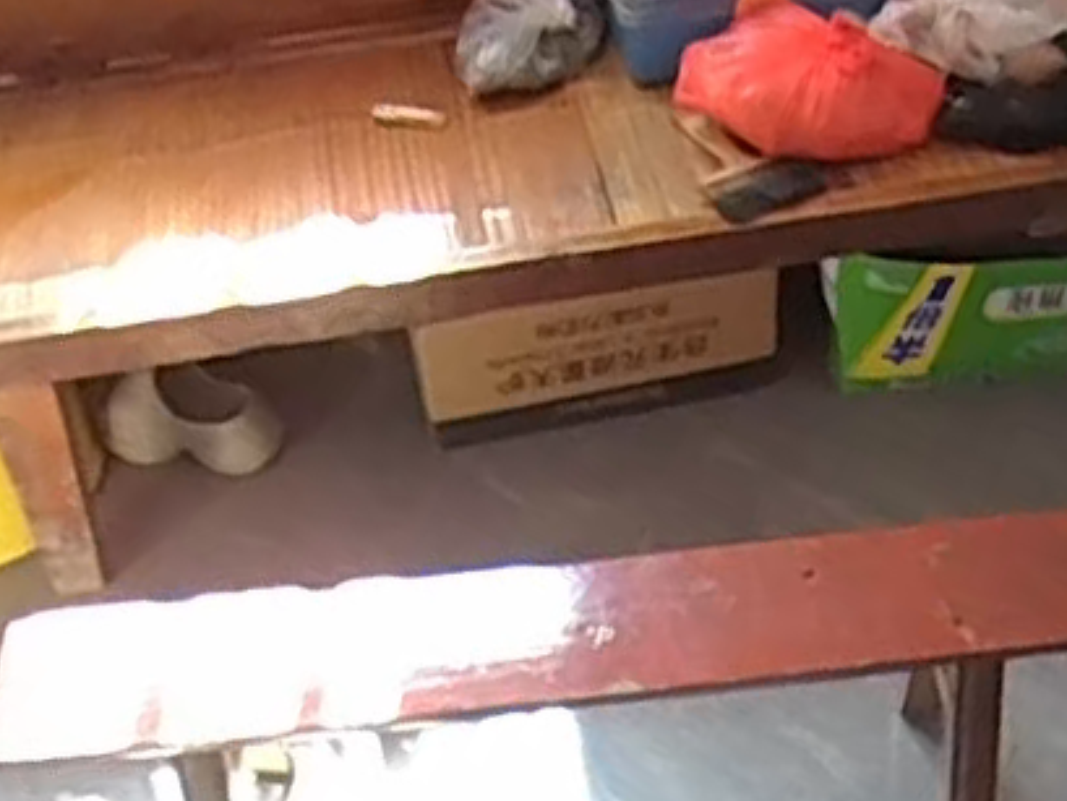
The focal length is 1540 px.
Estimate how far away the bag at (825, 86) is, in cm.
166.8
